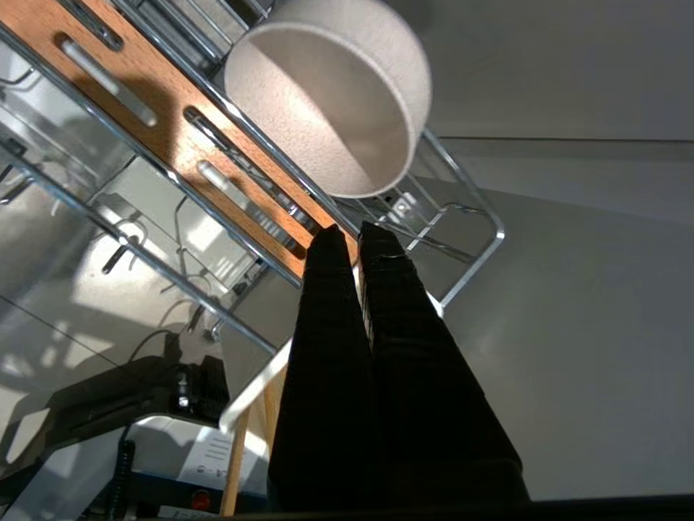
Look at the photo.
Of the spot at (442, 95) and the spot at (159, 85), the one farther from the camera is the spot at (442, 95).
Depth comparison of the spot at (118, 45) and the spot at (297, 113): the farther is the spot at (297, 113).
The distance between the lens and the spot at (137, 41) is 245 mm.
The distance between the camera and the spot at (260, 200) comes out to 283 mm.
